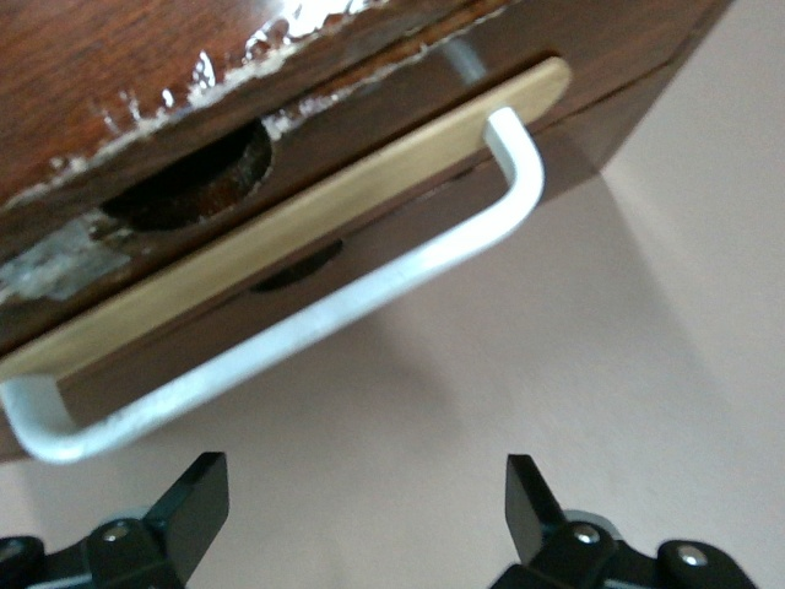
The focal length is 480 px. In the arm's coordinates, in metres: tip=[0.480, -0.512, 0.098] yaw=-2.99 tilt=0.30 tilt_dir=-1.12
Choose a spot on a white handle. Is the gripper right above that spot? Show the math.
White handle: pixel (44, 428)
Where the gripper would land: (397, 445)
Gap right in the picture ≈ -0.080 m
Gap up in the picture ≈ 0.022 m
Picture right, in the arm's axes = (cos(yaw), sin(yaw)) = (cos(-2.99), sin(-2.99)) = (-0.989, -0.151)
Picture up, in the arm's axes = (-sin(yaw), cos(yaw)) = (0.151, -0.989)
Move = gap right × picture right + gap up × picture up = -0.080 × (-0.989, -0.151) + 0.022 × (0.151, -0.989) = (0.082, -0.010) m
Goal = tip + move = (0.480, -0.512) + (0.082, -0.010) = (0.562, -0.522) m
Distance to move = √(0.082² + (-0.010)²) = 0.083 m
Lined up (within 0.02 m)? 0.083 ≥ 0.02, so no
